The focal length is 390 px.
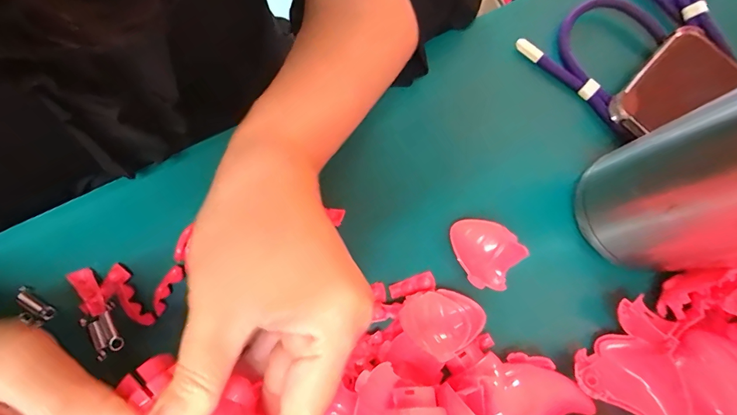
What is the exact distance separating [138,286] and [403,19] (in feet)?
0.735

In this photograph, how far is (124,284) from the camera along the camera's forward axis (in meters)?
0.228

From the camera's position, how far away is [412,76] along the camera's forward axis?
0.268m

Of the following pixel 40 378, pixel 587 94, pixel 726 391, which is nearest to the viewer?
pixel 40 378

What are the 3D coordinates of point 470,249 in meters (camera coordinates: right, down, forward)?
(0.063, 0.026, 0.247)

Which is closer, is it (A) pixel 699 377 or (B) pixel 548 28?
(A) pixel 699 377

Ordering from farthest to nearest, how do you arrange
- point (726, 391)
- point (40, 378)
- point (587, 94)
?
1. point (587, 94)
2. point (726, 391)
3. point (40, 378)

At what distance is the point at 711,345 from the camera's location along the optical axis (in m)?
0.224

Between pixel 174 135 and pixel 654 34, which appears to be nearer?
pixel 174 135

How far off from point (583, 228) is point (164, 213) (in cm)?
26.7

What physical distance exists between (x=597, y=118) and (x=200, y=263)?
0.277 metres

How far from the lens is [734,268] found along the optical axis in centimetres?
20.4

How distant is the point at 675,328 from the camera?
233mm

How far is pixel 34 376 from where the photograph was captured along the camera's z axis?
137mm

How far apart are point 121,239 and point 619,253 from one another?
0.999 feet

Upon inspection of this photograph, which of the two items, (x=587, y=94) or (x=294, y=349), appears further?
(x=587, y=94)

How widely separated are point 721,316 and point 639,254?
6.2cm

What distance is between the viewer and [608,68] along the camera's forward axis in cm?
32.5

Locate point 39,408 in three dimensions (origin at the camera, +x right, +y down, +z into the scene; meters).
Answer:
(-0.114, 0.070, 0.133)

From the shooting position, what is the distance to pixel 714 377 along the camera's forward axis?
0.221m

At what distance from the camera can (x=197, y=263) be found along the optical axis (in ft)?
0.490

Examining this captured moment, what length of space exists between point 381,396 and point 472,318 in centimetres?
7.1

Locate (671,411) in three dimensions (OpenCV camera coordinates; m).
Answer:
(0.160, 0.108, 0.213)
